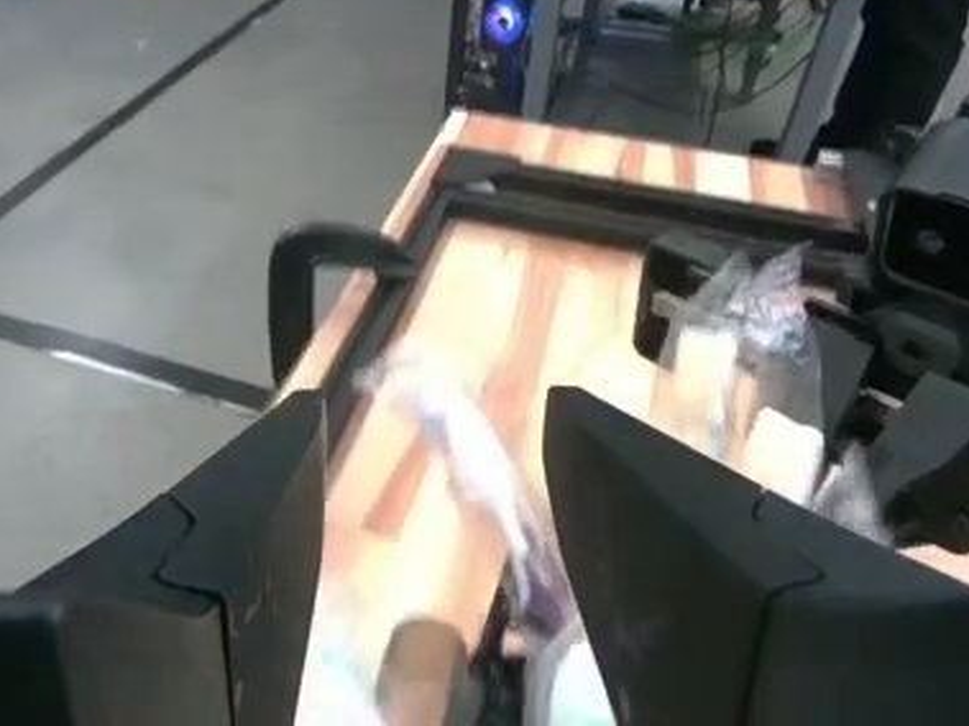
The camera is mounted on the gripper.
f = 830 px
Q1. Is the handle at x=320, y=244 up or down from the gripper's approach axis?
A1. down

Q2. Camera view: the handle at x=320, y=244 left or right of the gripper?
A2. left

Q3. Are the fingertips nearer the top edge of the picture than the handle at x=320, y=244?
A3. no

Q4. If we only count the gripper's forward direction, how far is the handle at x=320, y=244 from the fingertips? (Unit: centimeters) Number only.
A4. 42.1

